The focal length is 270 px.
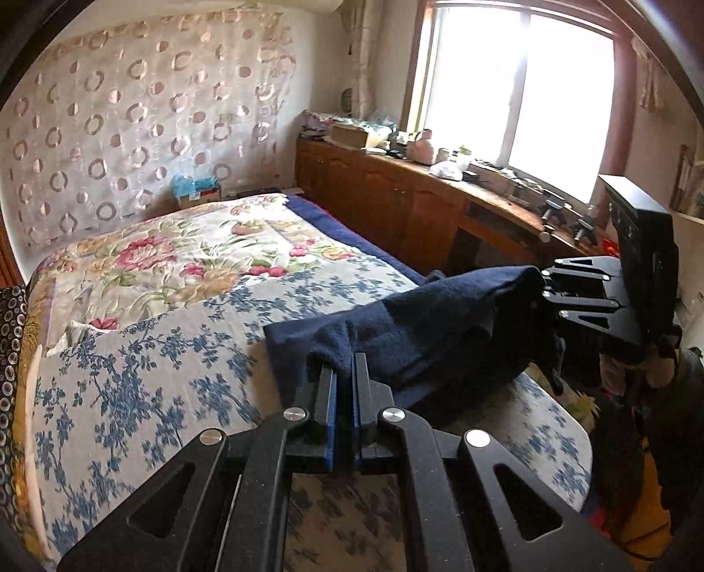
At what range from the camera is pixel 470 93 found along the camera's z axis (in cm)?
129.7

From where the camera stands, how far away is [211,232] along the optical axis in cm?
100.5

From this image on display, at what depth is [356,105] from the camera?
5.708 feet

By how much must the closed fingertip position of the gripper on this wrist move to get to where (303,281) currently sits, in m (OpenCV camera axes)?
(-0.057, -0.056, 0.247)

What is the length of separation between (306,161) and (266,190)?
39.6 cm

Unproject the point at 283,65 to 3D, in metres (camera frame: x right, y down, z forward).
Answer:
(-0.465, -1.737, 1.461)

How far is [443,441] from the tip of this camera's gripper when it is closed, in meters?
0.070

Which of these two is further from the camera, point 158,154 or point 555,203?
point 158,154

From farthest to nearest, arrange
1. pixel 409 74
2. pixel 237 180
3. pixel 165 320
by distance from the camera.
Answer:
pixel 237 180 > pixel 409 74 > pixel 165 320

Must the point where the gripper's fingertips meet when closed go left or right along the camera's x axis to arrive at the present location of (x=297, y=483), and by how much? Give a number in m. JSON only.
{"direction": "left", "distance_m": 0.037}

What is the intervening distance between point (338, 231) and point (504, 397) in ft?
3.275

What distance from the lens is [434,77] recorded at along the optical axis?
140.6 cm

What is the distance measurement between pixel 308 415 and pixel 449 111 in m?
2.048

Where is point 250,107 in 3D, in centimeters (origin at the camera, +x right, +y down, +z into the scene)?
(-68.9, -137.3, 154.4)

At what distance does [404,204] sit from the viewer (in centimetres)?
145.8

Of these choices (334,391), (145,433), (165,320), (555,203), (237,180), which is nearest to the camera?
(334,391)

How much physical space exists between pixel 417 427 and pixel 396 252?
160.7 centimetres

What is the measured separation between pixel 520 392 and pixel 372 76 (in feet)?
7.456

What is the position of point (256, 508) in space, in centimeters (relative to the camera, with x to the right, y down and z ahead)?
(-1.8, 4.4, 4.1)

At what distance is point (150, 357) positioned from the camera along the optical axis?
0.774 feet

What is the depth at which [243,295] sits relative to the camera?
1.103 ft

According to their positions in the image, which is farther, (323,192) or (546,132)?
(323,192)

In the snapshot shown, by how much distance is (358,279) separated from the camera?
39.9 centimetres

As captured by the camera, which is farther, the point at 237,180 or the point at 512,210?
the point at 237,180

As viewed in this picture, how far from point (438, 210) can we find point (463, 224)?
155mm

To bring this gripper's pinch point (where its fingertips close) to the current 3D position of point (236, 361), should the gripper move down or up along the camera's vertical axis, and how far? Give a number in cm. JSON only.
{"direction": "down", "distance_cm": 3.1}

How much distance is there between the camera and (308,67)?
1.590 m
